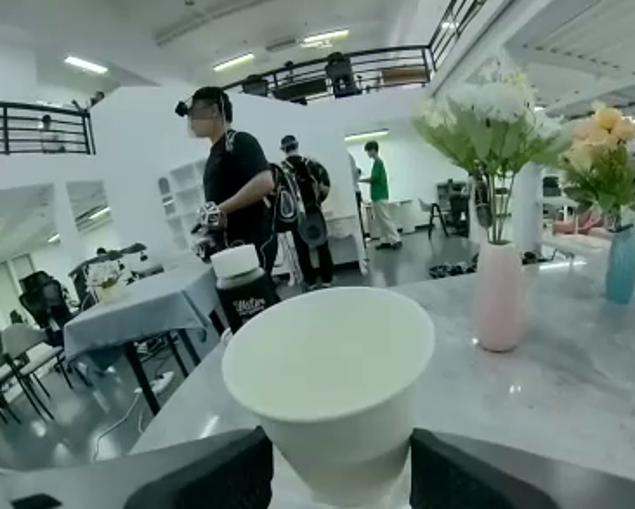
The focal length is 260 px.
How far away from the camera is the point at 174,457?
55mm

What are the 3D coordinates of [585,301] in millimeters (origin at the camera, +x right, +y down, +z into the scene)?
(423, 55, 290)

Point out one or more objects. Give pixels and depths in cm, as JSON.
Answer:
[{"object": "white cup", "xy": [327, 369], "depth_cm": 6.5}]

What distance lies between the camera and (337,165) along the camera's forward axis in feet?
11.016

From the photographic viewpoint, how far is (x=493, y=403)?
180 mm

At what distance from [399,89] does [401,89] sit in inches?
1.26

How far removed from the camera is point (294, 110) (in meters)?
3.285

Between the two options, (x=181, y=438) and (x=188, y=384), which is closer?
(x=181, y=438)

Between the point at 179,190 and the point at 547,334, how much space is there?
3.906 metres

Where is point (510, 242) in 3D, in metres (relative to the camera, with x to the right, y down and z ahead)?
(0.202, -0.020, 0.236)

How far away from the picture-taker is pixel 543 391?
171mm

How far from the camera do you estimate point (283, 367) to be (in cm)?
7.0

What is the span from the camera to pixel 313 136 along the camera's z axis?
332.9cm

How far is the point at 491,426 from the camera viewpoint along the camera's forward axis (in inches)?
6.23

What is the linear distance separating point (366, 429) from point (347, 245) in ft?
10.707

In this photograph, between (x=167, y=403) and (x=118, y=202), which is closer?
(x=167, y=403)

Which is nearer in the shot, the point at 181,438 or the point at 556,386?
the point at 556,386

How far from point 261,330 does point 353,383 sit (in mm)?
43
